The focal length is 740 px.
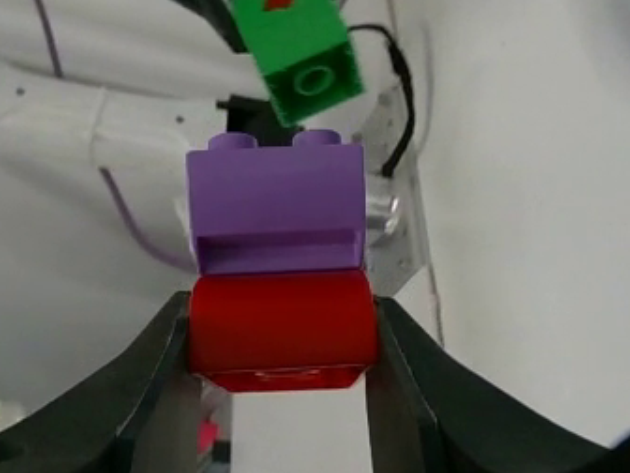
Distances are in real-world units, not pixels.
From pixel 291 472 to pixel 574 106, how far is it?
49.8cm

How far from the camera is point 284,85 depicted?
0.244 meters

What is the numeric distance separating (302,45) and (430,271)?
0.362 meters

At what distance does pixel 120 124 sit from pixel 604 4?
0.346m

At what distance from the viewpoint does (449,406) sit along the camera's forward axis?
8.9 centimetres

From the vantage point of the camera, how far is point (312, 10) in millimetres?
239

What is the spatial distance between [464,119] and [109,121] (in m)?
0.272

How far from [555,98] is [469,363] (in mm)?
184

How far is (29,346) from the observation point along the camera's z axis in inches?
65.01

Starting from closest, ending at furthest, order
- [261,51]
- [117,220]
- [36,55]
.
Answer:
[261,51]
[36,55]
[117,220]

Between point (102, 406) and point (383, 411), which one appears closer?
point (102, 406)

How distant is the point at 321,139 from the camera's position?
13.3 centimetres

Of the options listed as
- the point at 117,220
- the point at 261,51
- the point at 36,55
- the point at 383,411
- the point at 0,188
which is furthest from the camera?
the point at 117,220

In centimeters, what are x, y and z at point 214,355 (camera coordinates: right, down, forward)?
(-1.7, 2.0, 12.3)

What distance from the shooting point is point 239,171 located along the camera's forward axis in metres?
0.131

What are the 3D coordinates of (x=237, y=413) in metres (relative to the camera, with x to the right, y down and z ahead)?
(-0.105, 0.236, 0.998)

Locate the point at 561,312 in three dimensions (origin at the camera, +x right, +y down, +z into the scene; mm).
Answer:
(141, 43, 426)

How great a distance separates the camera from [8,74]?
541 millimetres

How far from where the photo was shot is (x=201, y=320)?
12.4 centimetres

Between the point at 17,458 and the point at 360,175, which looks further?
the point at 360,175

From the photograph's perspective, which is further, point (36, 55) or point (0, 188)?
point (0, 188)

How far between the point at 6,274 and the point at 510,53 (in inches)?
46.87

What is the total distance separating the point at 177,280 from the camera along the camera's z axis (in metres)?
1.468
